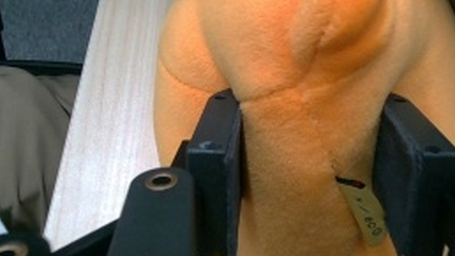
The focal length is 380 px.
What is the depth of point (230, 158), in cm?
7.2
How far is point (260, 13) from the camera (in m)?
0.082
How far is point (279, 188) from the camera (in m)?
0.087
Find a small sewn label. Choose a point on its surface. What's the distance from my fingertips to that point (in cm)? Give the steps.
Where the fingertips would meet: at (298, 112), depth ≈ 11.2 cm
Small sewn label: at (357, 191), depth ≈ 8.7 cm
Ahead = object depth - fingertip depth = 8.7 - 11.2 = -2.5 cm
Right of the fingertips ≈ 1.1 cm
Down from the fingertips ≈ 1.6 cm
Total distance = sqrt(ahead^2 + right^2 + down^2) = sqrt((-2.5)^2 + 1.1^2 + 1.6^2) = 3.2 cm
